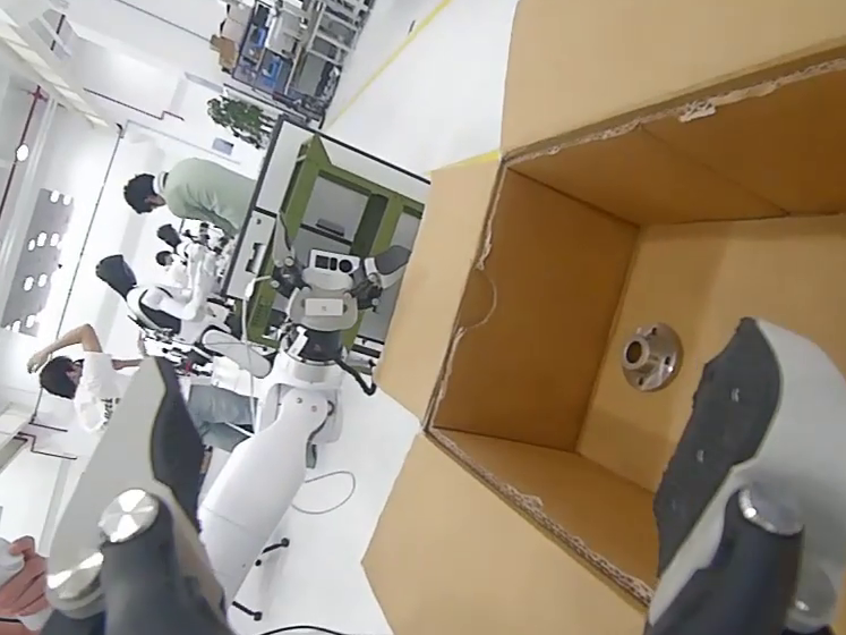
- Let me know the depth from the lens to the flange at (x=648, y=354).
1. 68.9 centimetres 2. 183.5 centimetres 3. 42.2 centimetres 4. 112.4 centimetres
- 3.
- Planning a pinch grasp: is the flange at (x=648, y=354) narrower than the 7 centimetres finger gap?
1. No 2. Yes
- 2.
